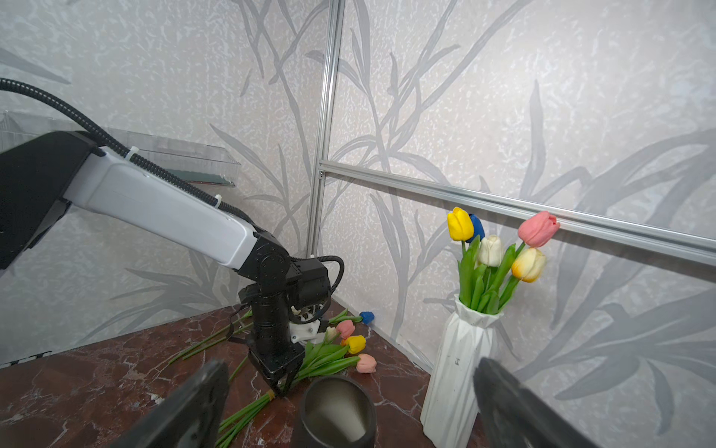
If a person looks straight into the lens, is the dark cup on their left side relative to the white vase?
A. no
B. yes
A. no
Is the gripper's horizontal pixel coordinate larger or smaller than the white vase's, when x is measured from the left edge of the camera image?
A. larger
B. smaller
B. smaller
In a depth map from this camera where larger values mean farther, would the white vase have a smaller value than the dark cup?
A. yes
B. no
B. no
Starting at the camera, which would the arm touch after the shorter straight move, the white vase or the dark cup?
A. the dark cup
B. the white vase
A. the dark cup
